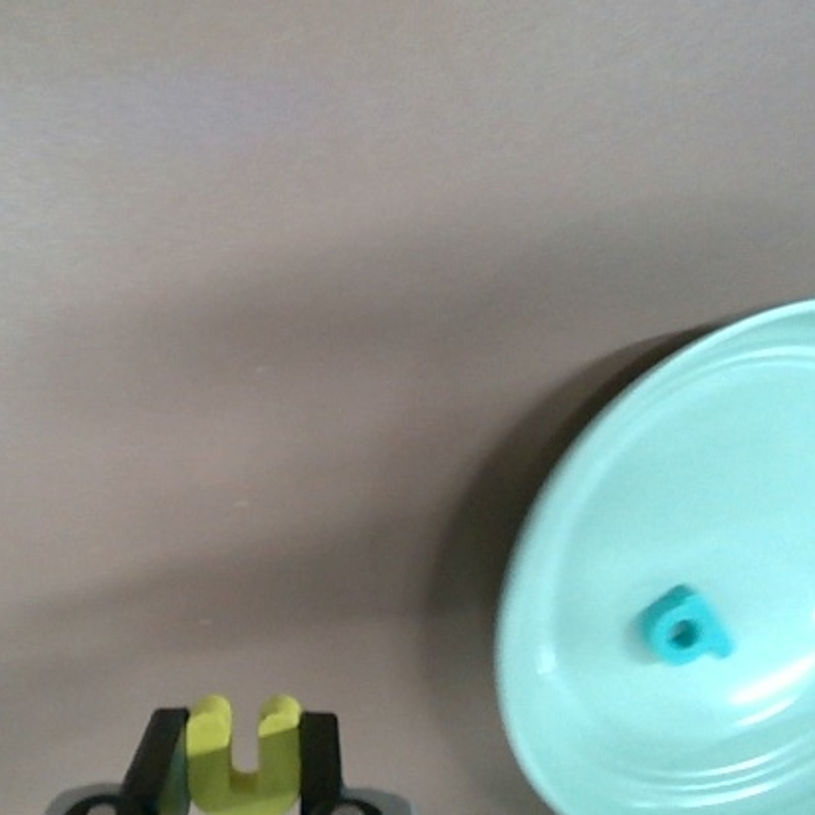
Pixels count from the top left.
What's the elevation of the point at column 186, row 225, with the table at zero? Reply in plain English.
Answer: Relative to the table, the height of the point at column 186, row 225 is 0.0 cm.
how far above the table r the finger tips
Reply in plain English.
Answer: The tool tip's height over the table is 8.2 cm.
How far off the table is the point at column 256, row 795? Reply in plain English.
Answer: Measured up from the table, the point at column 256, row 795 is at 9.9 cm.
